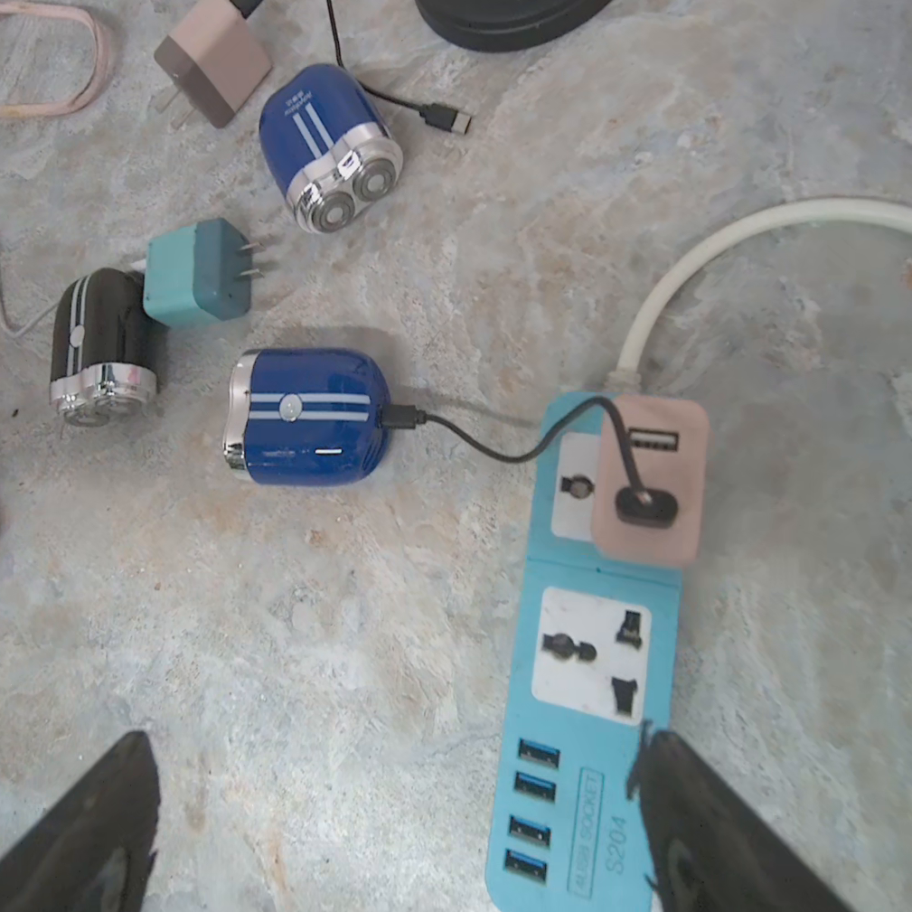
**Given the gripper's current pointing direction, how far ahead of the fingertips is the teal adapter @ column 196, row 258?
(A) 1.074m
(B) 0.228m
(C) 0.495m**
B

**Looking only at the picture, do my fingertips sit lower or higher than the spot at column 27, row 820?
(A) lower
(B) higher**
B

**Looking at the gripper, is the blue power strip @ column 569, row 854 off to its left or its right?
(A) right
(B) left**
A

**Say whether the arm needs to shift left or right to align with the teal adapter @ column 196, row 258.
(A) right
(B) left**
B

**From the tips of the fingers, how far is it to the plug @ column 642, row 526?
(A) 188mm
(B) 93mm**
B

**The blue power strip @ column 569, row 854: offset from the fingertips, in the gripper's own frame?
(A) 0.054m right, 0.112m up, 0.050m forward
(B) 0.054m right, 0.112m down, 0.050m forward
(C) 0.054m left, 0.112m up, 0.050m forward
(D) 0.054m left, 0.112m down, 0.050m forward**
B

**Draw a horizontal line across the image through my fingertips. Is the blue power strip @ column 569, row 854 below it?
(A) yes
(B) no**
A

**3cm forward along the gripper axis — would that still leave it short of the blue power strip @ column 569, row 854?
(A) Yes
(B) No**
A

